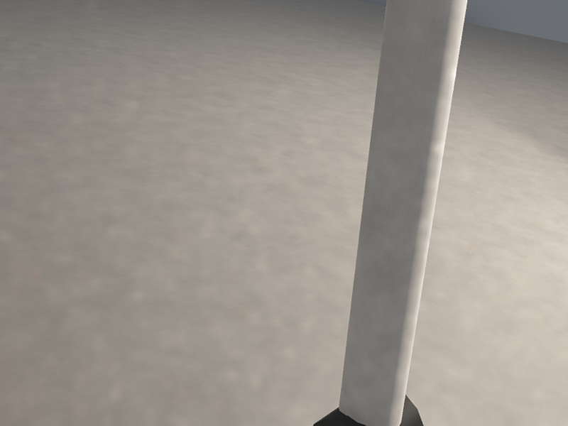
In the real scene, the point at (137, 91) and the point at (363, 282) are separated by 144.3cm, point to point.
Looking through the camera, the point at (363, 282) is about 50.2cm away.
Between the point at (432, 18) and the point at (92, 130), the one closer to the camera is the point at (432, 18).
